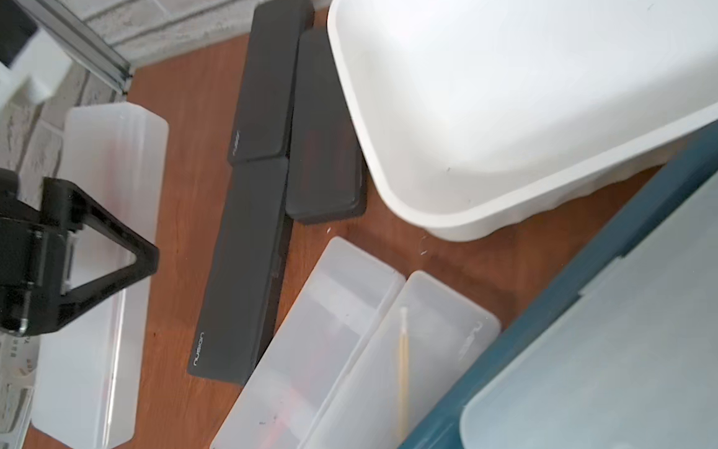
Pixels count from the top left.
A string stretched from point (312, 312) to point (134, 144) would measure 7 inches.
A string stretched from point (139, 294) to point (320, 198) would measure 6 inches.
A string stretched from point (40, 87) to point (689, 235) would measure 13 inches.
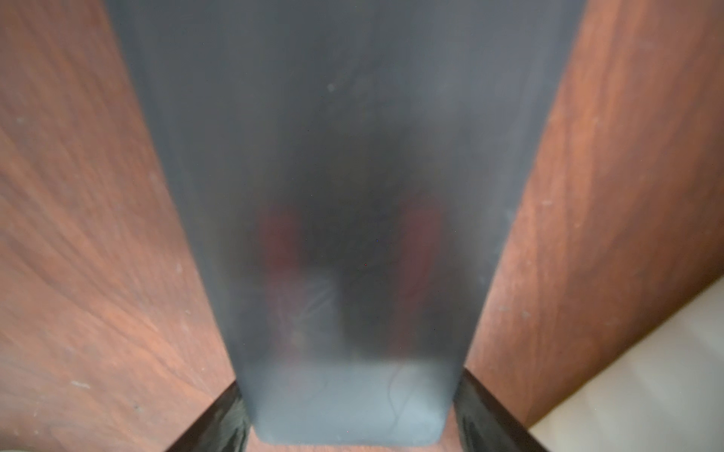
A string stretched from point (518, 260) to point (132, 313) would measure 6 inches.
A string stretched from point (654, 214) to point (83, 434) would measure 11 inches.
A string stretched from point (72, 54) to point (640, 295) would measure 7 inches.
